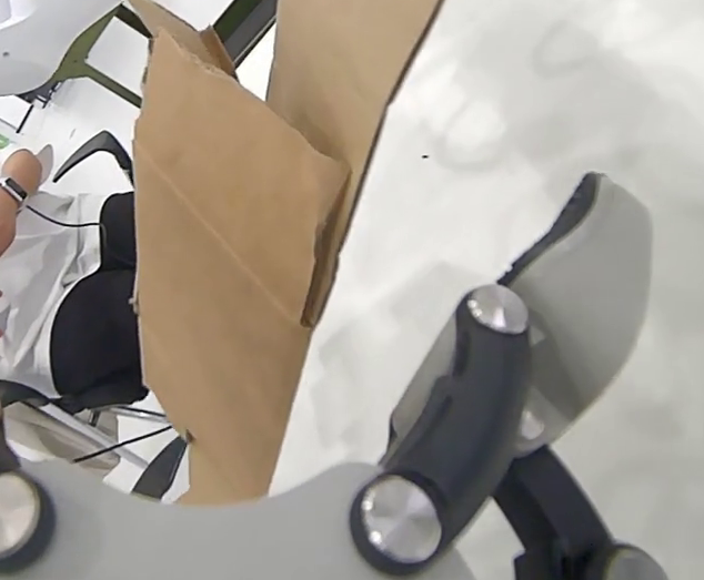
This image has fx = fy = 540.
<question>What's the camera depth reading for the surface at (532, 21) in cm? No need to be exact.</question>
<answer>30</answer>
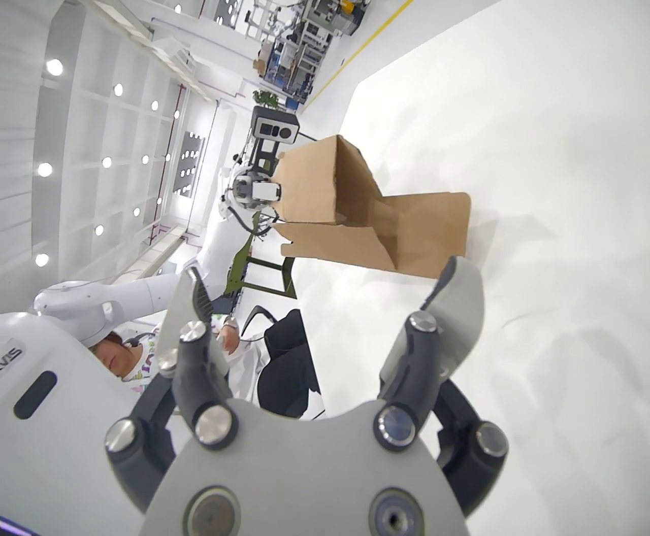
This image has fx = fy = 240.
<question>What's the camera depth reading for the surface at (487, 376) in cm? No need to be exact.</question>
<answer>17</answer>
